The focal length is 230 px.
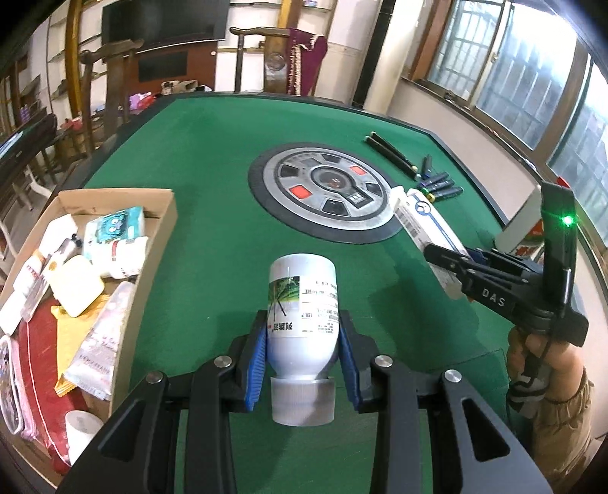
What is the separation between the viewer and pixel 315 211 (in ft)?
0.89

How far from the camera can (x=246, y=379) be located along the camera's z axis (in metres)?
0.07

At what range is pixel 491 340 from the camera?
203 mm

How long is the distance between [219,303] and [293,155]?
0.26 m

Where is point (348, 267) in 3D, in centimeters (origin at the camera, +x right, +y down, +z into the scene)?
(4.5, 1.2, 23.1)

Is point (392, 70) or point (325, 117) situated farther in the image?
point (392, 70)

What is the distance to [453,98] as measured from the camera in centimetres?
113.3

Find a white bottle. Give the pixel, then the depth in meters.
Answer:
[303,314], 0.096 meters

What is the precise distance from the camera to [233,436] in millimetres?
122

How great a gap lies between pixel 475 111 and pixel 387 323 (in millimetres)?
1670

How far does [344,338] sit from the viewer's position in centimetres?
9.6

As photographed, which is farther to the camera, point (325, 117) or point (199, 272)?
point (325, 117)

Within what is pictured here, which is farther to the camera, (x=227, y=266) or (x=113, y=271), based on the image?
(x=227, y=266)

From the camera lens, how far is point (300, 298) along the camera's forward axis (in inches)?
3.92

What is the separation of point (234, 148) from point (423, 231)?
11.95 inches

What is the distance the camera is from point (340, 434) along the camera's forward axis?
13.5 cm

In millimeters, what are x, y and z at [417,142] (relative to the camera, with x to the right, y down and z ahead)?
(322, -319, 544)

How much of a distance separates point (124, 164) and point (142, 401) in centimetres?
38.4
